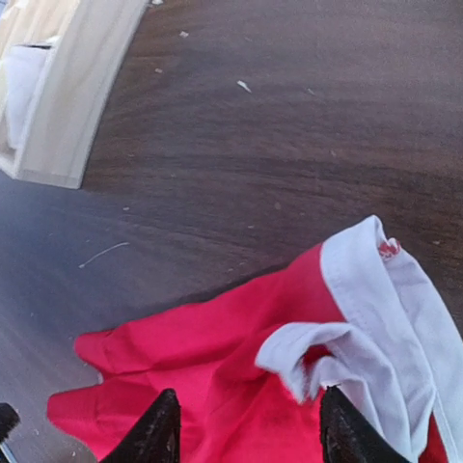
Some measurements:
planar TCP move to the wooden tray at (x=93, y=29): 0.100 meters to the left / 0.139 meters up
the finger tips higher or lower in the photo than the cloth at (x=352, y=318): lower
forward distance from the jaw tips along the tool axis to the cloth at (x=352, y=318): 0.014 meters
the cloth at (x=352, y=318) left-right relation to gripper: right
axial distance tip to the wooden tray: 0.144 meters
